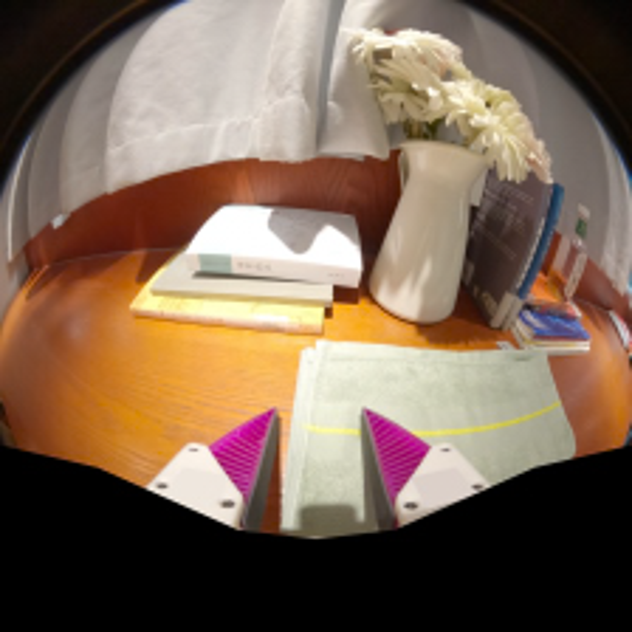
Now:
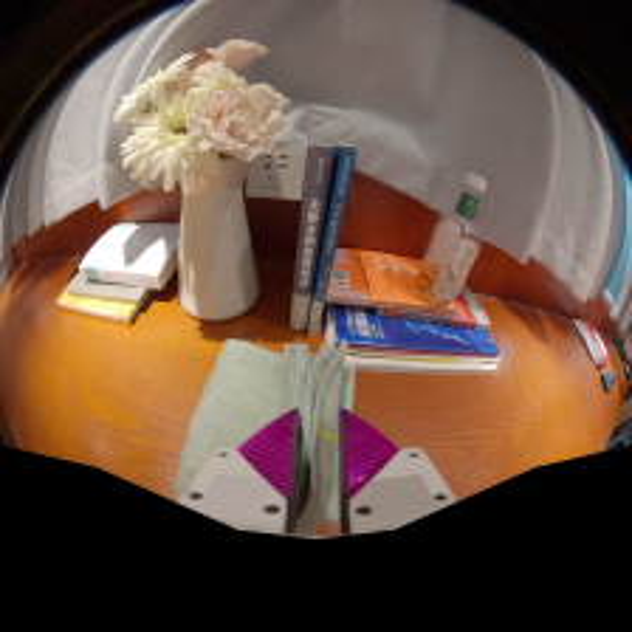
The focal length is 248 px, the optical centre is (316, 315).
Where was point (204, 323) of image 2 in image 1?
[419, 326]
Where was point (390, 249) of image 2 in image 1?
hidden
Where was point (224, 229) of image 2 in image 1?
[463, 226]
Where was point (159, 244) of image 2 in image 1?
[329, 231]
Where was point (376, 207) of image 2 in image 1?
hidden
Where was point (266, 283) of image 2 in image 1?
hidden
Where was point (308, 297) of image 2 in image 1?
[516, 297]
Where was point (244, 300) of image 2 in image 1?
[454, 300]
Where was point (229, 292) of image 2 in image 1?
[452, 291]
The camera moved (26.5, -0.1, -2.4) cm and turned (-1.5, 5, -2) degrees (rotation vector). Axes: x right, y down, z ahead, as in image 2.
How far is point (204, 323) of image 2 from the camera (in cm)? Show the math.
Match in image 1: (419, 326)
Lens distortion: too large to triangulate
Depth ≈ 33.1 cm
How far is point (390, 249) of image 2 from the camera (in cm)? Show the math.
Match in image 1: hidden, so can't triangulate
Depth ≈ 44.2 cm
